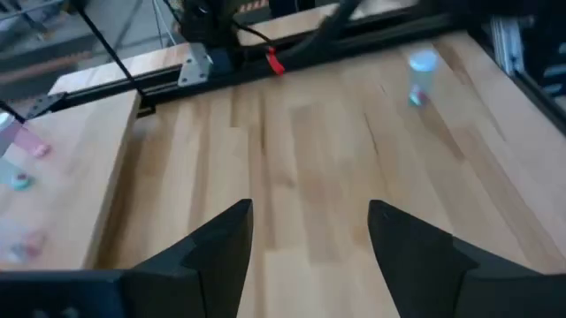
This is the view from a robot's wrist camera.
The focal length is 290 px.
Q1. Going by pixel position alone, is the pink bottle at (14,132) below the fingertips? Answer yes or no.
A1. No

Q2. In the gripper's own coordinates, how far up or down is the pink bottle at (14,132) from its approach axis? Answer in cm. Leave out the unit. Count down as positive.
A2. 3.1

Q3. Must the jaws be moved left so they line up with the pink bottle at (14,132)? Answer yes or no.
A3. Yes

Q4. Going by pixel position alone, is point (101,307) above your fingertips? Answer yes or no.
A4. No

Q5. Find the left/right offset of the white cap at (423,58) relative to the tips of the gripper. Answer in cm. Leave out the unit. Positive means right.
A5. 14.9

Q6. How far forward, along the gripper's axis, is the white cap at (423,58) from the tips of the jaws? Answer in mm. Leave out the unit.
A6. 256

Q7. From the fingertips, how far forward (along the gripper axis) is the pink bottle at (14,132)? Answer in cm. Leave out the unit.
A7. 24.6

